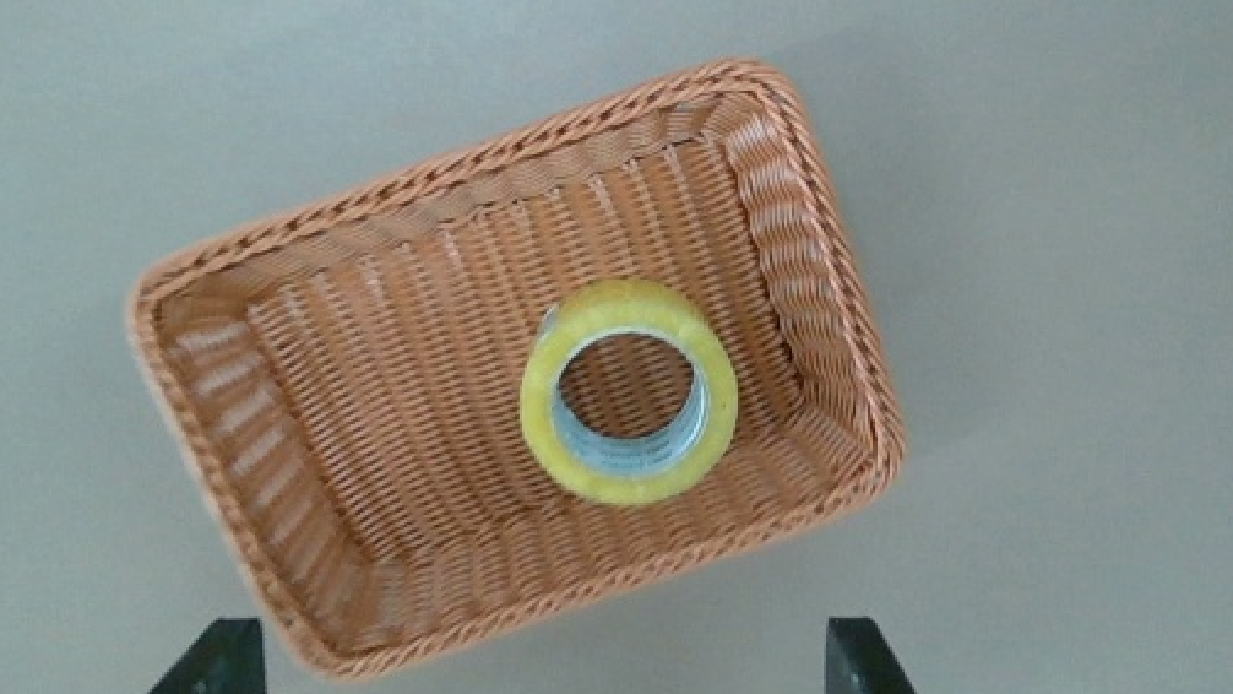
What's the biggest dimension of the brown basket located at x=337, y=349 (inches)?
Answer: roughly 13.2 in
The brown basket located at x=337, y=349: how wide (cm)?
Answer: roughly 23.7 cm
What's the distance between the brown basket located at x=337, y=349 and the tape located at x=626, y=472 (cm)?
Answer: roughly 17.1 cm
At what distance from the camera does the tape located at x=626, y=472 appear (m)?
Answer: roughly 0.482 m
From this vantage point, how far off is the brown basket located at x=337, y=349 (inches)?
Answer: roughly 20.4 in
